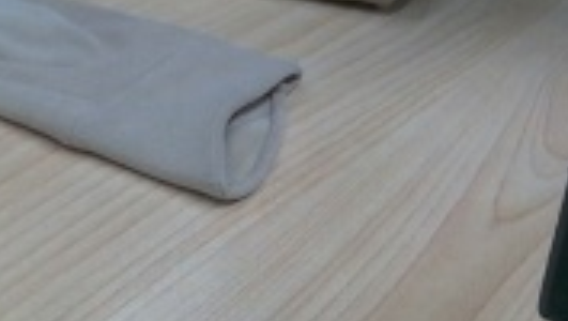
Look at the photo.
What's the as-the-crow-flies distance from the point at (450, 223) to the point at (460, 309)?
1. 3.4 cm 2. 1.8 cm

1. 3.4 cm

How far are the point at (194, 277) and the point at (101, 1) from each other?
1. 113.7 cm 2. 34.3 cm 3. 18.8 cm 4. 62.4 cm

3. 18.8 cm

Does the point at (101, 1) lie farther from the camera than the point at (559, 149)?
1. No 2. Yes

2. Yes

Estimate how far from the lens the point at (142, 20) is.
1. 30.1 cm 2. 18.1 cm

1. 30.1 cm

